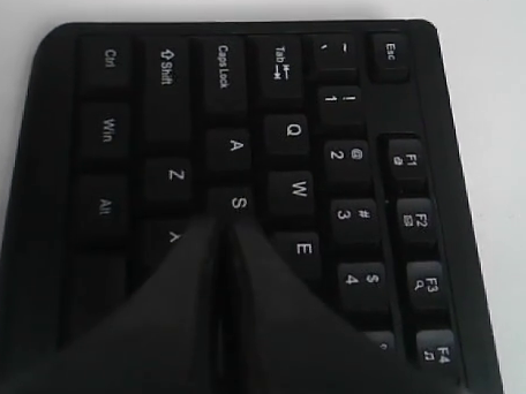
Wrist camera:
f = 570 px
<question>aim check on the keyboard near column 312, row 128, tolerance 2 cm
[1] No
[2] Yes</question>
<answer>1</answer>
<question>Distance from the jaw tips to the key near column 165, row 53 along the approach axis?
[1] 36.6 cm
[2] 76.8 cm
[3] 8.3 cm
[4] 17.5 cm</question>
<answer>3</answer>
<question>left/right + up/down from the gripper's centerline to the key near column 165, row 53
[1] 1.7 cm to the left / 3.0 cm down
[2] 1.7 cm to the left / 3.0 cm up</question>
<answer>2</answer>
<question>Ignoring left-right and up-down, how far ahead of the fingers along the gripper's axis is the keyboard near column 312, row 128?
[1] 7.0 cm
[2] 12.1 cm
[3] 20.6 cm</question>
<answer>1</answer>
